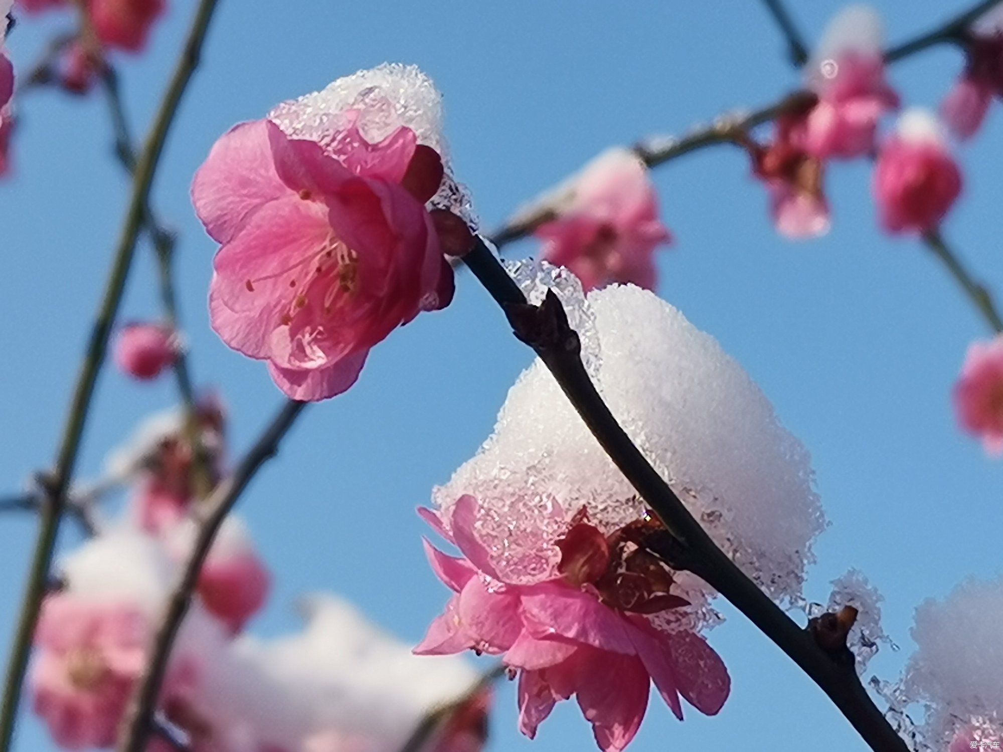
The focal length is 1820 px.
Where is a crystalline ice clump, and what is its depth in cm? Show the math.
Pixel: (668, 430)
Endpoints: (487, 439), (809, 466)
Span in pixels = √((809 - 487)² + (466 - 439)²) = 323 px
Real span ≈ 2.6 cm
Depth = focal length × real span / span in pixels = 1820 × 2.6 / 323 = 14.7 cm
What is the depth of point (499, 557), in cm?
14.4
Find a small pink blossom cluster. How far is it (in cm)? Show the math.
Pixel: (327, 228)
Endpoints: (279, 385), (375, 69)
Span in pixels = √((375 - 279)² + (385 - 69)²) = 330 px
Real span ≈ 2.6 cm
Depth = focal length × real span / span in pixels = 1820 × 2.6 / 330 = 14.3 cm
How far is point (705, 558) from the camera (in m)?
0.138
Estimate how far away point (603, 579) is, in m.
0.144
